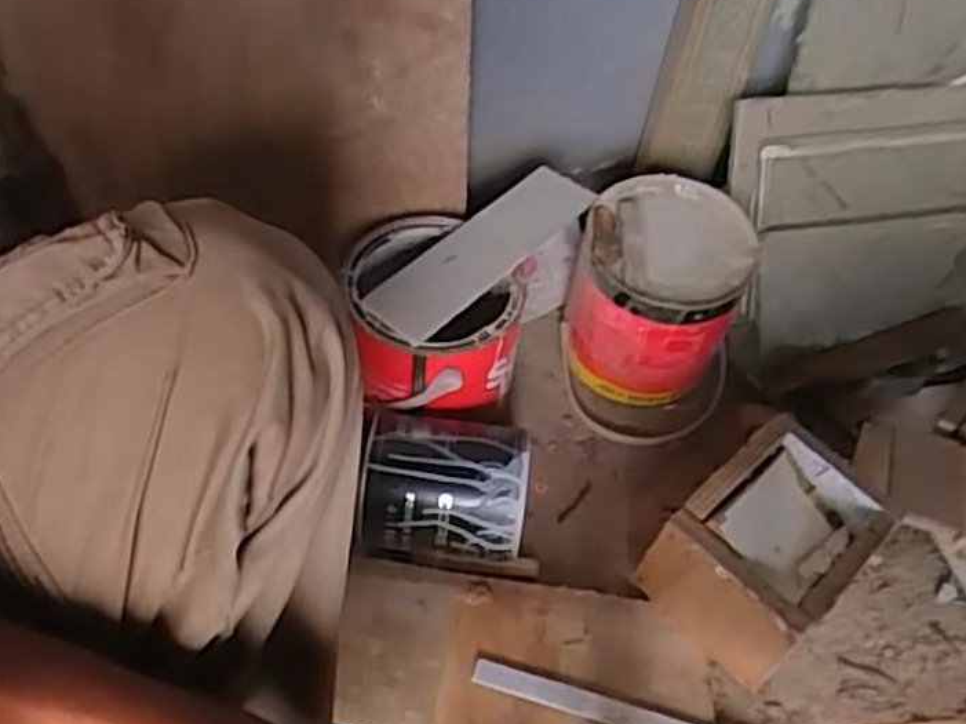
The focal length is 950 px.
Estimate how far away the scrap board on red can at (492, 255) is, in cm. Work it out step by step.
Endpoints: (380, 329), (576, 183)
Actual size ≈ 20.7 cm
Size in pixels = √((576 - 380)² + (329 - 183)²) = 244 px
Depth = focal length × actual size / size in pixels = 950 × 20.7 / 244 = 80.6 cm
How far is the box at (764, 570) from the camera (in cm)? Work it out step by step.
Endpoints: (841, 461), (686, 637)
Actual size ≈ 18.7 cm
Size in pixels = √((841 - 686)² + (637 - 461)²) = 235 px
Depth = focal length × actual size / size in pixels = 950 × 18.7 / 235 = 75.6 cm
